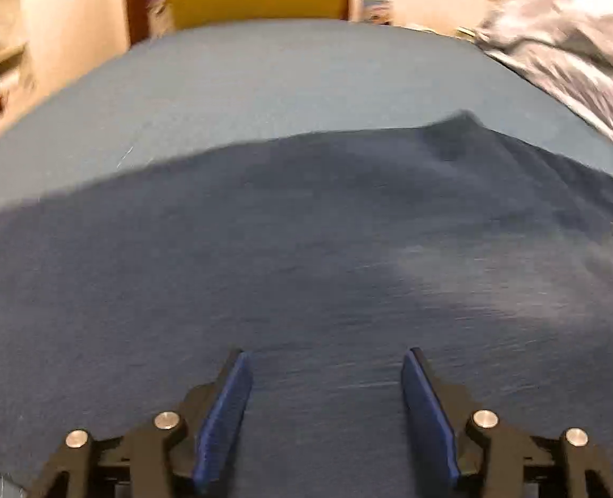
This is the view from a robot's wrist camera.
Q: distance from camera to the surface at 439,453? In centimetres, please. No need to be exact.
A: around 6 centimetres
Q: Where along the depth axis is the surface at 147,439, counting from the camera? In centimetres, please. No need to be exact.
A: around 6 centimetres
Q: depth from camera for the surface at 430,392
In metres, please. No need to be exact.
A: around 0.08 metres
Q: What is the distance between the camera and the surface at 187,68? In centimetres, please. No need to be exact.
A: around 53 centimetres
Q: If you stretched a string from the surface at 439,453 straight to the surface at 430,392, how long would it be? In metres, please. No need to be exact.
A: around 0.02 metres
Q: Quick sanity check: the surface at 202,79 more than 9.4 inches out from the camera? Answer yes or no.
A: yes
